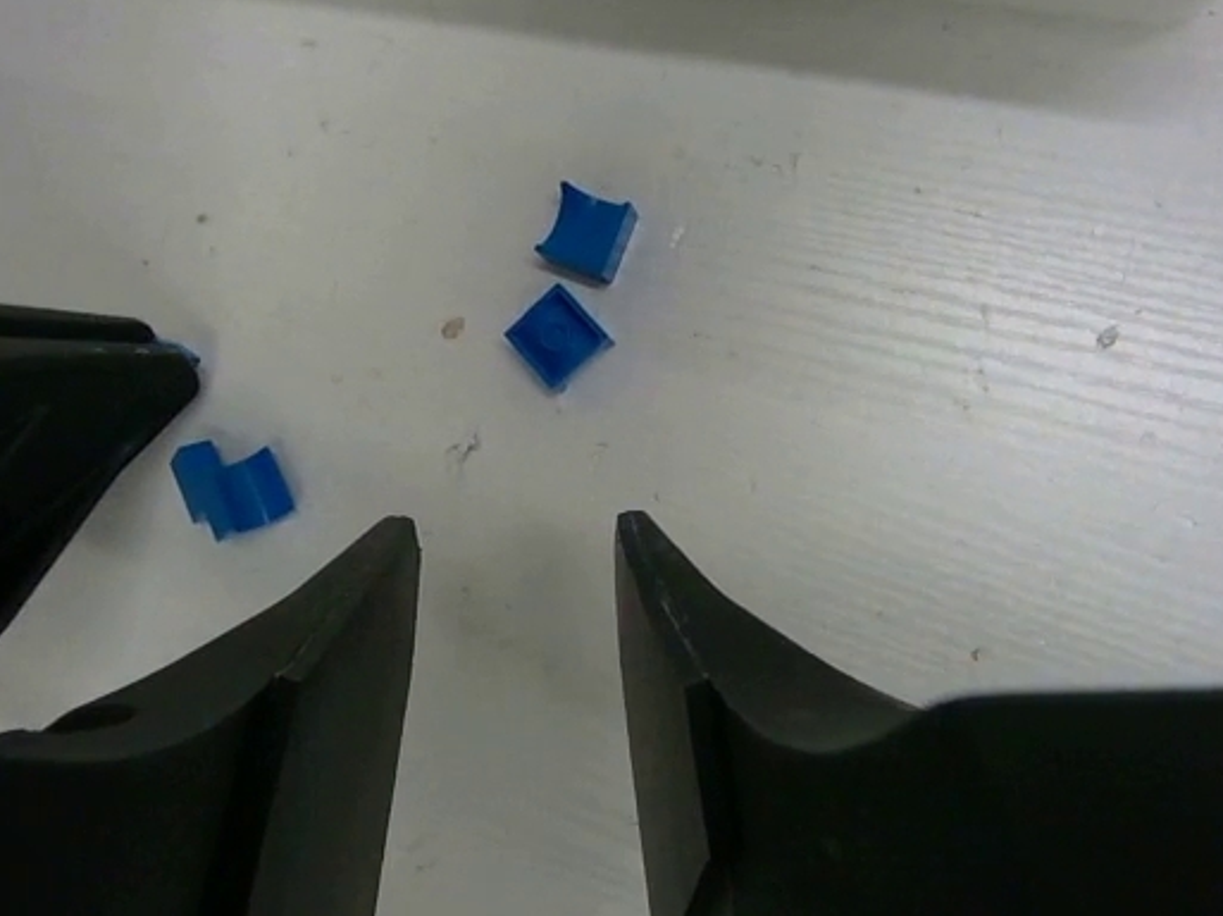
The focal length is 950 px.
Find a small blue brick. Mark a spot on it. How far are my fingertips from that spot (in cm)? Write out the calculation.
Where the fingertips would meet: pixel (515, 534), depth ≈ 14.9 cm
Small blue brick: pixel (556, 335), depth ≈ 19.3 cm
Ahead = object depth − fingertip depth = 19.3 − 14.9 = 4.4 cm
Right of the fingertips ≈ 0.7 cm
Down from the fingertips ≈ -3.5 cm
Total distance = √(ahead² + right² + down²) = √(4.4² + 0.7² + (-3.5)²) = 5.7 cm
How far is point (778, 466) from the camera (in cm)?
18.7
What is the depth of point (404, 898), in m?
0.200
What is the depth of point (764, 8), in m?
0.194
